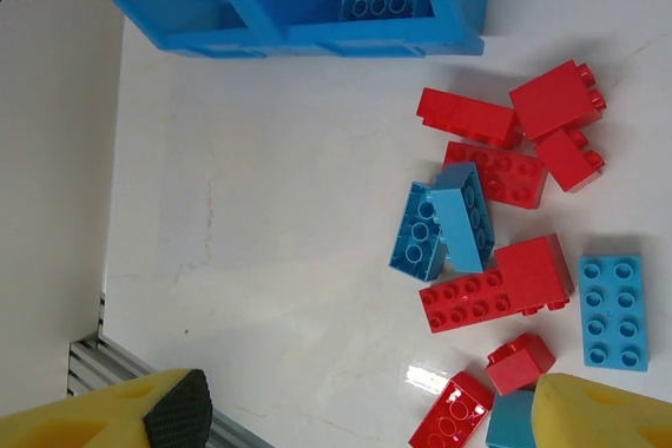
(1) Ranking the objects by how close they appear to the image's bottom edge, closest first, does the light blue brick at pixel [455, 196] rank above the light blue lego at pixel [613, 311]?
Solution: no
(2) If y increases upward from the bottom of the image, is the y of the light blue lego at pixel [613, 311] minus the y of the light blue brick at pixel [455, 196] positive or negative?
Solution: negative
(3) If the light blue lego at pixel [613, 311] started tipping sideways toward the light blue brick at pixel [455, 196], which side of the light blue lego at pixel [613, 311], left or right as the camera sees it, would need a brace?
Solution: left
(4) Gripper's trailing side when heading for the light blue lego at pixel [613, 311], camera view: right or left?
Solution: left
(5) If the frame stays fixed, which way must the picture move to put the light blue brick at pixel [455, 196] in the centre, right or left?
Solution: left
